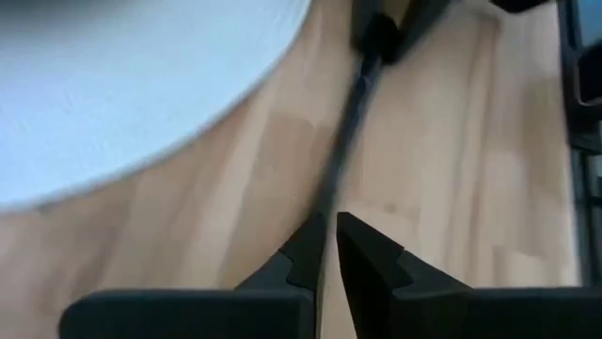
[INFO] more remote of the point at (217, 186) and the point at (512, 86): point at (512, 86)
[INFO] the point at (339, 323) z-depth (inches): 5.3
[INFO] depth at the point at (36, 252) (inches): 4.6
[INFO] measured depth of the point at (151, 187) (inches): 5.2
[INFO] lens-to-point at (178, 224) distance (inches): 5.2
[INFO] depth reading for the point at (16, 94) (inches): 5.1
